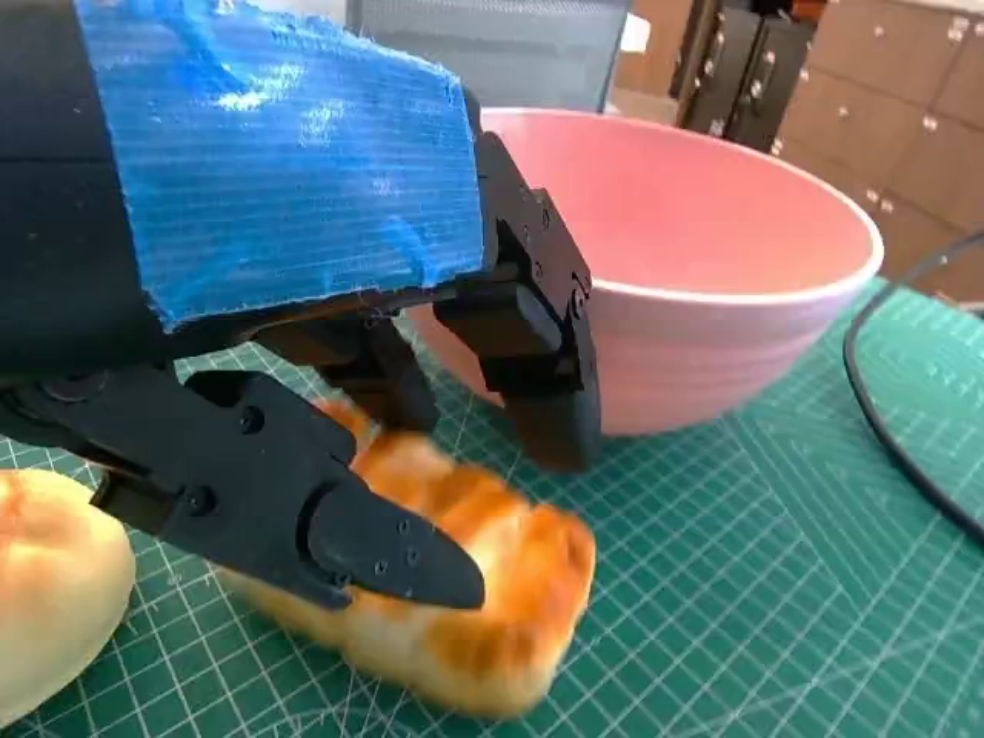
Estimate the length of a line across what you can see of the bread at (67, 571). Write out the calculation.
True size ≈ 5.2 cm
Opposite edges: (67, 478), (67, 683)
Apparent size = 683 − 478 = 205 px
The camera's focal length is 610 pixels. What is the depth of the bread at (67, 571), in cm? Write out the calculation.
Depth = focal length × true size ÷ apparent size = 610 × 5.2 ÷ 205 = 15.5 cm
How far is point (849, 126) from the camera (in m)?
2.14
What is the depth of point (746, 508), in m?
0.23
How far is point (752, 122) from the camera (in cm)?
270.2
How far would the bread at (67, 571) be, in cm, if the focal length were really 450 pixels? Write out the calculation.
Depth = focal length × true size ÷ apparent size = 450 × 5.2 ÷ 205 = 11.4 cm
